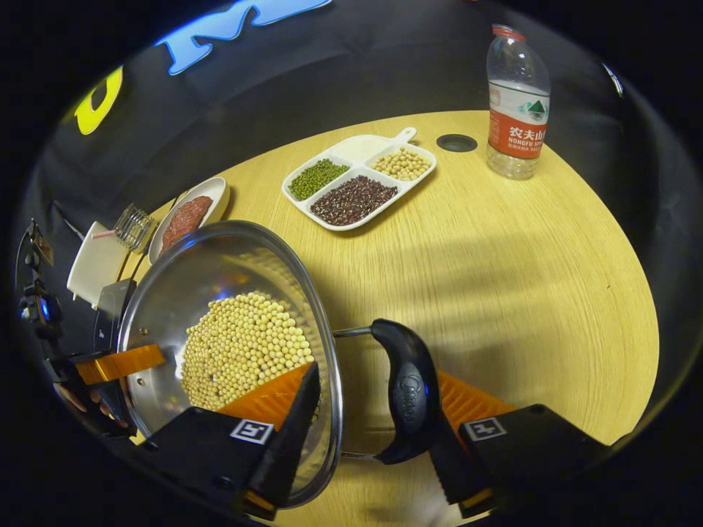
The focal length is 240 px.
Operator: Find out if the divided bean tray at <362, 175> is farther than 11 cm from the camera
Robot: Yep
Operator: Which is at less depth: the surface at <330, 187> or the surface at <450, 225>?
Robot: surface at <450, 225>
Operator: Determine whether the steel pot at <185, 293> is positioned farther from the camera than the surface at <225, 121>.
Robot: Nope
